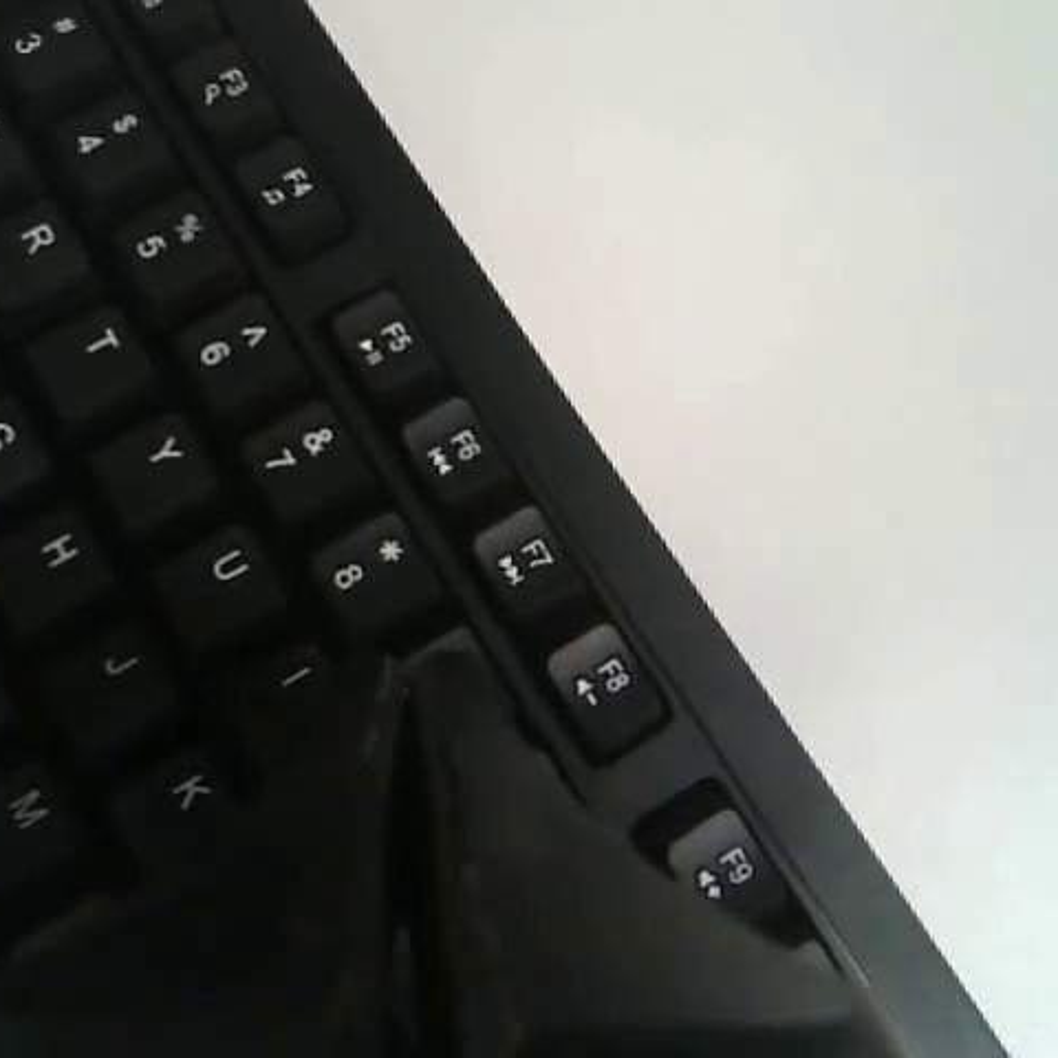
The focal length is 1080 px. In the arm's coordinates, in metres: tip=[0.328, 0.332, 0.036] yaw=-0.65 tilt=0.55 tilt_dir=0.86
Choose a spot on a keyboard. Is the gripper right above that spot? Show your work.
Keyboard: pixel (120, 406)
Where the gripper would land: (390, 770)
Error right in the picture ≈ -0.040 m
Error up in the picture ≈ 0.049 m
Picture right, in the arm's axes = (cos(yaw), sin(yaw)) = (cos(-0.65), sin(-0.65)) = (0.796, -0.605)
Picture up, in the arm's axes = (-sin(yaw), cos(yaw)) = (0.605, 0.796)
Move = error right × picture right + error up × picture up = -0.040 × (0.796, -0.605) + 0.049 × (0.605, 0.796) = (-0.002, 0.063) m
Target = tip + move = (0.328, 0.332) + (-0.002, 0.063) = (0.326, 0.395) m
Distance to move = √((-0.002)² + 0.063²) = 0.063 m
Lined up (within 0.02 m)? 0.063 ≥ 0.02, so no
